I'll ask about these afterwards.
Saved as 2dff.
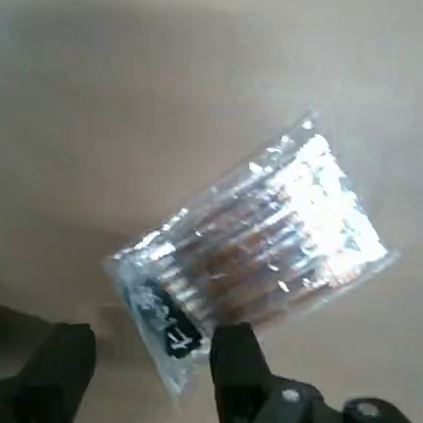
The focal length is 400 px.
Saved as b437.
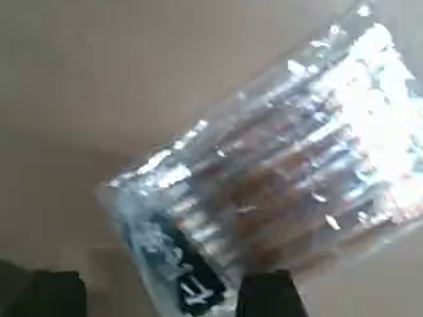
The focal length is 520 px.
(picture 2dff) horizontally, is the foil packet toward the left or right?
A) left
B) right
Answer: B)
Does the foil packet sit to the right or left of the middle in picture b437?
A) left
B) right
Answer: B)
